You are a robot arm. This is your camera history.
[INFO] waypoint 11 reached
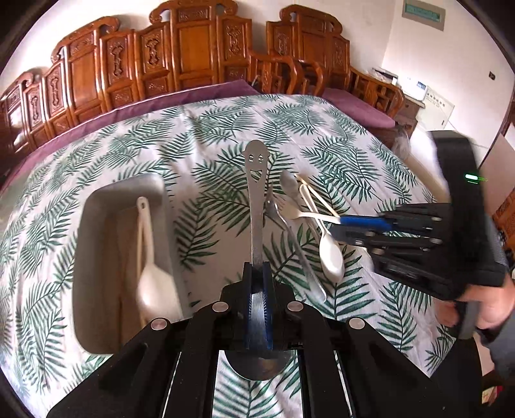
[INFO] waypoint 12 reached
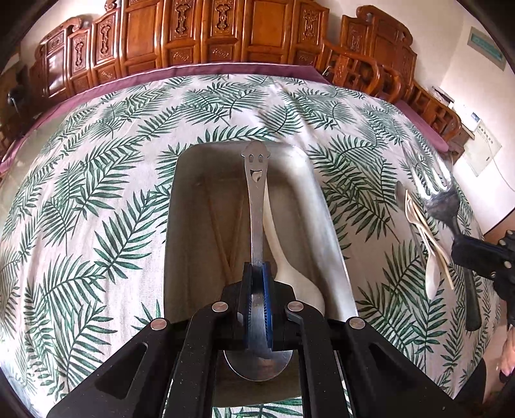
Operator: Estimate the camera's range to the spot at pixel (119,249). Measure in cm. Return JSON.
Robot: {"value_cm": 16.6}
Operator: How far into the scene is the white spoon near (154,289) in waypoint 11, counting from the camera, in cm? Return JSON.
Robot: {"value_cm": 16.7}
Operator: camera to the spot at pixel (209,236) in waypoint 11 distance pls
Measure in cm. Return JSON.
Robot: {"value_cm": 24.1}
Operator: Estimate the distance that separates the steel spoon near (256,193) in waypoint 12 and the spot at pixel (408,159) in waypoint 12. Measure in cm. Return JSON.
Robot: {"value_cm": 39.3}
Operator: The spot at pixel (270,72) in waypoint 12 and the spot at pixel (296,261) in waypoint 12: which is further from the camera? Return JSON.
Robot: {"value": "spot at pixel (270,72) in waypoint 12"}
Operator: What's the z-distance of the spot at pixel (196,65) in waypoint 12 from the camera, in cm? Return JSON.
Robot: {"value_cm": 75.8}
